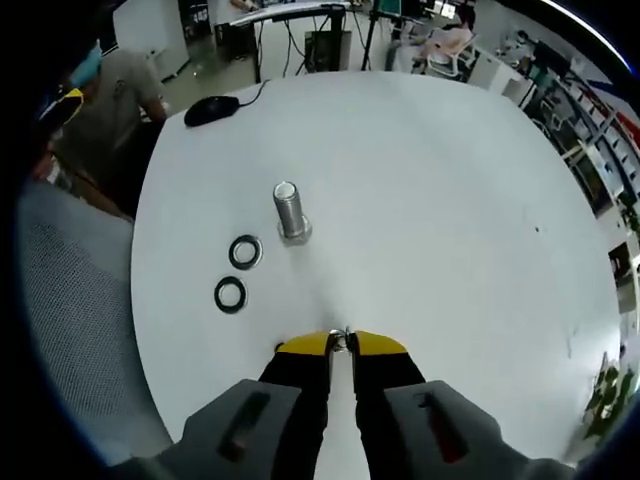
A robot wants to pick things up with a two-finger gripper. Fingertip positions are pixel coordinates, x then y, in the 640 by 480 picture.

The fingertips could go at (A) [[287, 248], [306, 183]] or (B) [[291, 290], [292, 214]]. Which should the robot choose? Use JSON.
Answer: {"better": "A", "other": "finger_hits_object"}

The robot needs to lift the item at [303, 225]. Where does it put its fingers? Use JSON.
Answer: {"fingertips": [[272, 227], [309, 203]]}

